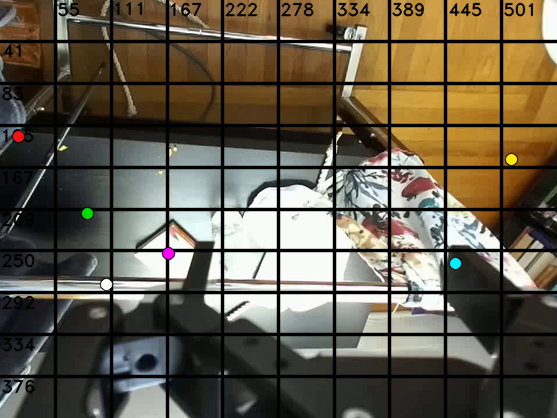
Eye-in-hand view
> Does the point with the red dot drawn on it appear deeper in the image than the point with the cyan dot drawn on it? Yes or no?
yes
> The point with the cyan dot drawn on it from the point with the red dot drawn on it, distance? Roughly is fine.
approx. 30 inches
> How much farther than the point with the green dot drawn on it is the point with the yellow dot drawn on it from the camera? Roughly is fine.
approx. 28 inches
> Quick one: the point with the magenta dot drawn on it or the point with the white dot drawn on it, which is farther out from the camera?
the point with the magenta dot drawn on it
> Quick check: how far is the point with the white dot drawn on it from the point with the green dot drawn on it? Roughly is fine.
approx. 18 inches
